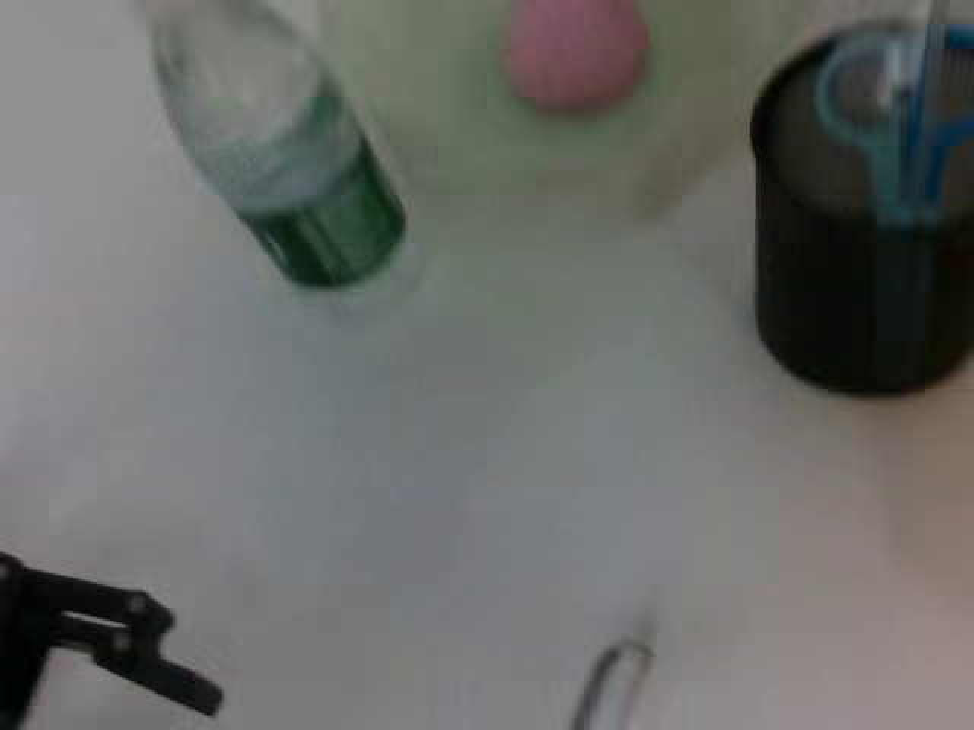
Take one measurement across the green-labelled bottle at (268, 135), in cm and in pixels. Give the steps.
Physical size ≈ 5.9 cm
Edge pixels: (201, 176), (339, 93)
Size in the image = √((339 − 201)² + (176 − 93)²) = 161 px
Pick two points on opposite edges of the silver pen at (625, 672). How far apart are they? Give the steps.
Physical size ≈ 1.6 cm
Edge pixels: (595, 662), (645, 680)
Size in the image = √((645 − 595)² + (680 − 662)²) = 53 px
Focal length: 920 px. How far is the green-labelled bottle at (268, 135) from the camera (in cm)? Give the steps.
Distance from the camera = focal length × physical size / size in the image = 920 × 5.9 / 161 = 33.7 cm
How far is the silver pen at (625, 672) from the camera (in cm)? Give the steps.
Distance from the camera = focal length × physical size / size in the image = 920 × 1.6 / 53 = 27.8 cm
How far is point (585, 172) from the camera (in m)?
0.422
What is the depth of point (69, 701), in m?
0.347
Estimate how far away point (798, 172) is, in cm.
27.8
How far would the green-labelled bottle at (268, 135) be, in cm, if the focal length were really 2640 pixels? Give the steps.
Distance from the camera = focal length × physical size / size in the image = 2640 × 5.9 / 161 = 96.7 cm
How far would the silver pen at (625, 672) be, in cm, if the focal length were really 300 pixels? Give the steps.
Distance from the camera = focal length × physical size / size in the image = 300 × 1.6 / 53 = 9.1 cm
